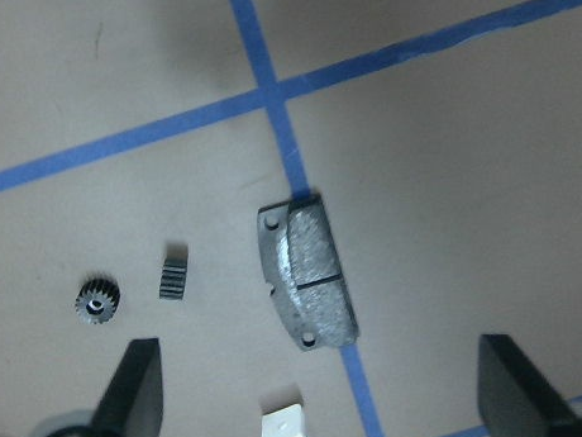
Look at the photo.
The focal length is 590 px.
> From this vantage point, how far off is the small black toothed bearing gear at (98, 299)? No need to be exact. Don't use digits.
twelve inches
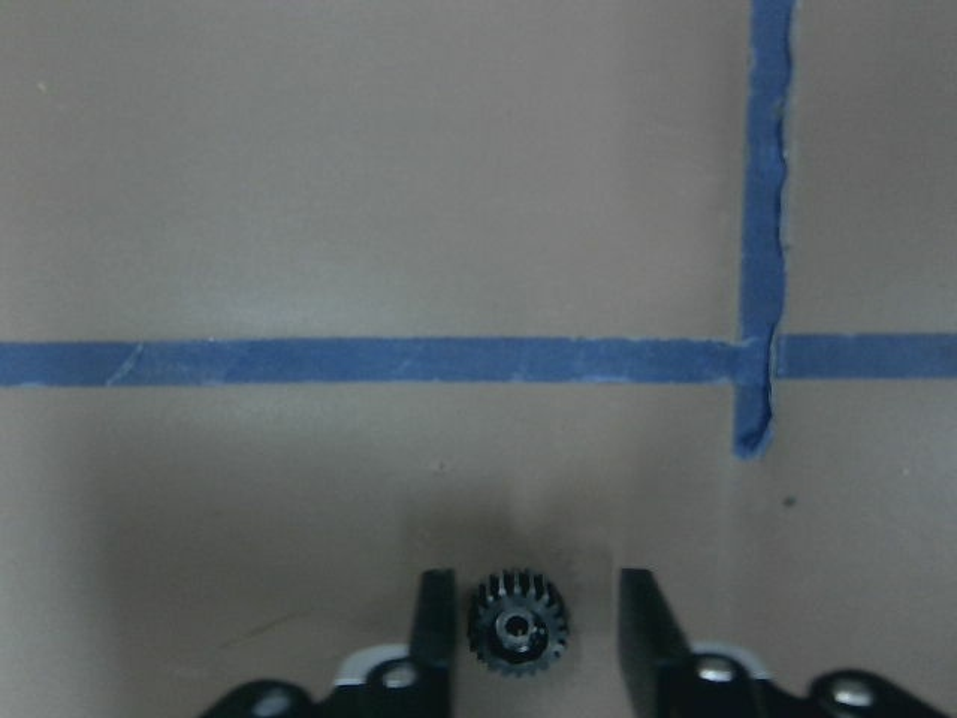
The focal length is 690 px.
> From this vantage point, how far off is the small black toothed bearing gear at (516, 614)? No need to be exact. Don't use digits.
six inches
